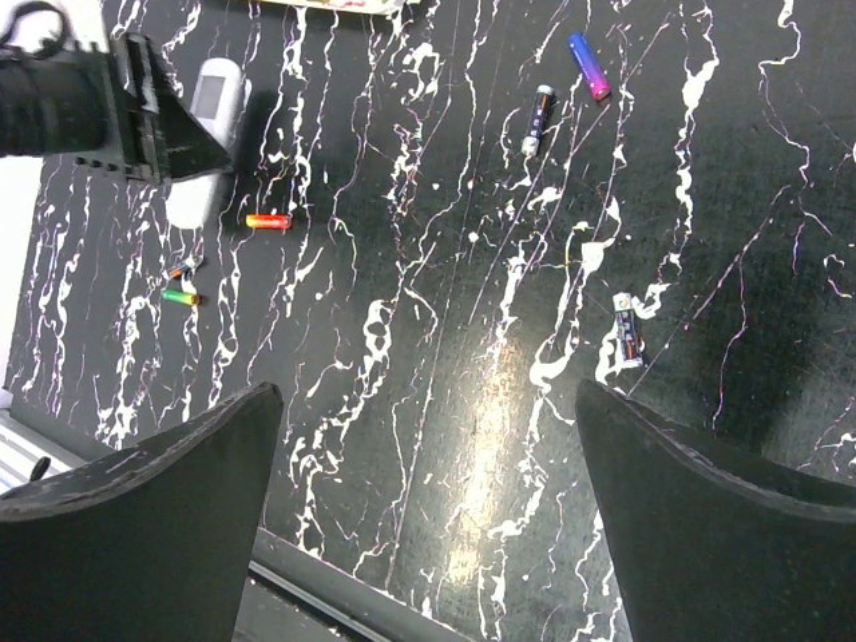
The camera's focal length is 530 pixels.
The horizontal offset in the image from the tool tip to the reddish-orange battery near (260, 221) is 14.1 cm left.
Aligning the TCP with the green battery near (170, 294) requires a shift to the left.
Ignoring sideways offset, the green battery near (170, 294) is ahead of the fingertips along the tool axis by 25.6 cm.
